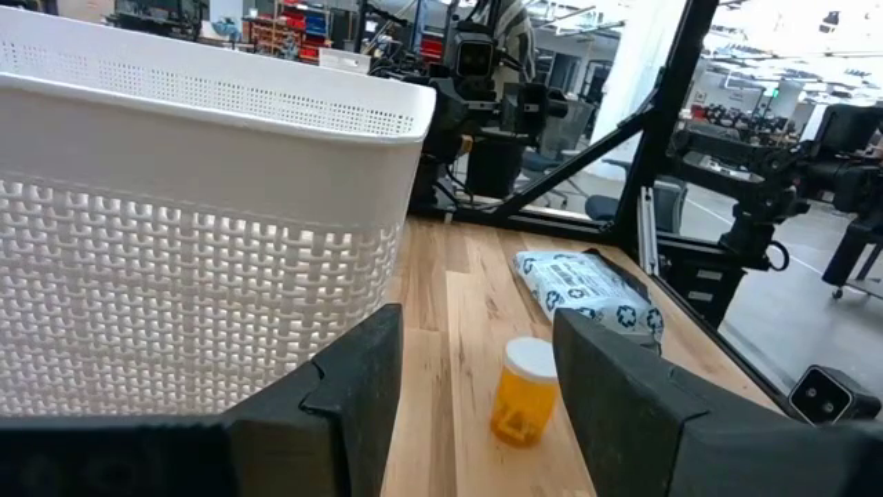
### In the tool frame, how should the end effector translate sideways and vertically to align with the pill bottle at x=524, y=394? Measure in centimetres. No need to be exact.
right: 4 cm, down: 14 cm

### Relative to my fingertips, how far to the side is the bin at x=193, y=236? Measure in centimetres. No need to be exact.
left: 7 cm

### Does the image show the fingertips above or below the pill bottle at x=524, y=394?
above

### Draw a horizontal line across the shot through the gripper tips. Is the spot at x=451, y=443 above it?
no

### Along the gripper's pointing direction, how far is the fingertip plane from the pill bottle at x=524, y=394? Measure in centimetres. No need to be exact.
15 cm

